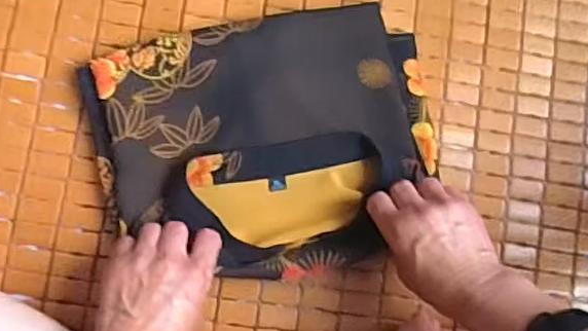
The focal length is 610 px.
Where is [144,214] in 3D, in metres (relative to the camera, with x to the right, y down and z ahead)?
(-0.122, 0.040, 0.512)

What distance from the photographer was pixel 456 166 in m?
0.561

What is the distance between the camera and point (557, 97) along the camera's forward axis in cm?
57.8

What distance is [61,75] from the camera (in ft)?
1.803

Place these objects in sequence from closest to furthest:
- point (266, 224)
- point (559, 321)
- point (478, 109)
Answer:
point (559, 321) → point (266, 224) → point (478, 109)

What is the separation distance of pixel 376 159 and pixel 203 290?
0.184 metres

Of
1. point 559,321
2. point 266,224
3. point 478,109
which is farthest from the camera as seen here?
point 478,109

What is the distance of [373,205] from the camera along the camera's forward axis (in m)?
0.489

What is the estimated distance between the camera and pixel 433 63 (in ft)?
1.879

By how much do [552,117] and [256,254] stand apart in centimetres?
30.9

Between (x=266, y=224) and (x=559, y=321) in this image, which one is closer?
(x=559, y=321)

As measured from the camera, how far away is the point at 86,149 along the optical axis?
1.774 ft

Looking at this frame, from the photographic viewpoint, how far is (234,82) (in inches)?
21.06

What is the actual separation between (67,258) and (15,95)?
0.146 meters

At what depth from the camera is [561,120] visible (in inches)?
22.52

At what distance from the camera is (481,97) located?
0.574 meters

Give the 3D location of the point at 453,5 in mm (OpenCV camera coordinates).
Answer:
(154, -154, 590)

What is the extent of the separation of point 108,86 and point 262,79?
5.00 inches

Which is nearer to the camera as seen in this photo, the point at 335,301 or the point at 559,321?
the point at 559,321

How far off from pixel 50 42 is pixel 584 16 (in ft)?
1.643

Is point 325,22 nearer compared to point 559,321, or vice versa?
point 559,321

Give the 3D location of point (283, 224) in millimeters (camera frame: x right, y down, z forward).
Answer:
(-9, 49, 510)

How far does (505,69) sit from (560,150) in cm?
9.4
